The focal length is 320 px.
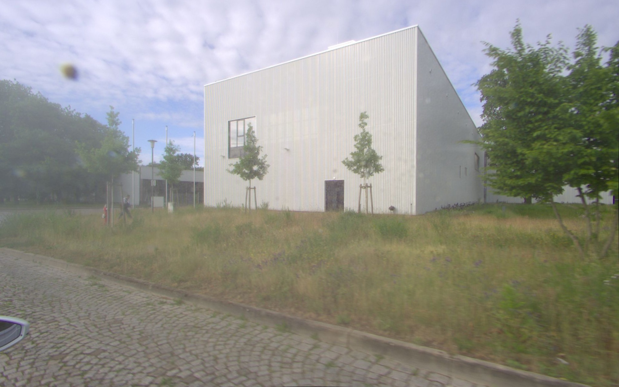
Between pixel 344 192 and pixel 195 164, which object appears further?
pixel 195 164

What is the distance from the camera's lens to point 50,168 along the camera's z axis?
37.1m

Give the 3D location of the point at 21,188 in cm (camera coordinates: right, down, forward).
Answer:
(-3872, -141, 4256)

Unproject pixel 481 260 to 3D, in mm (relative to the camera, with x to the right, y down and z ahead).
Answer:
(3143, 1072, 5803)

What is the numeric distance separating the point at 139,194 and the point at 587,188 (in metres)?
50.8

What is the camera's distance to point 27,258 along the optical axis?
853 centimetres

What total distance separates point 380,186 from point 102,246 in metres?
21.4

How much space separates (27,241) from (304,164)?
22373 mm

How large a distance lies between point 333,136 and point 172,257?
23044 mm

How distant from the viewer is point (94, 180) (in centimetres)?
4481

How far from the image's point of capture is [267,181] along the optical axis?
33.0 m

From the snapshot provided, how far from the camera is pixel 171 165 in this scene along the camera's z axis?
26675 millimetres

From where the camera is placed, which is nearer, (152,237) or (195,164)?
(152,237)

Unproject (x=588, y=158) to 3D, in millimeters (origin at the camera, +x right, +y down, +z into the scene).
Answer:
(4537, -634, 5145)

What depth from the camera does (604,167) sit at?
5307mm

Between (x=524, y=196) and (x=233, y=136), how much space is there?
34098 mm

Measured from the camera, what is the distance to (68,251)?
27.8ft

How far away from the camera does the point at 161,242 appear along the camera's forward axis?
9.93 meters

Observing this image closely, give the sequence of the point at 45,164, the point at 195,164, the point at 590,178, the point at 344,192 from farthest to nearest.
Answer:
the point at 45,164, the point at 195,164, the point at 344,192, the point at 590,178

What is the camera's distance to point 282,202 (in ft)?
105

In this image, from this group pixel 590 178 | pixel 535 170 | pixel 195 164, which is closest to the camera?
pixel 590 178

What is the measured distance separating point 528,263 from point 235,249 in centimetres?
641

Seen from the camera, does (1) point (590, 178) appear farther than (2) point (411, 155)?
No
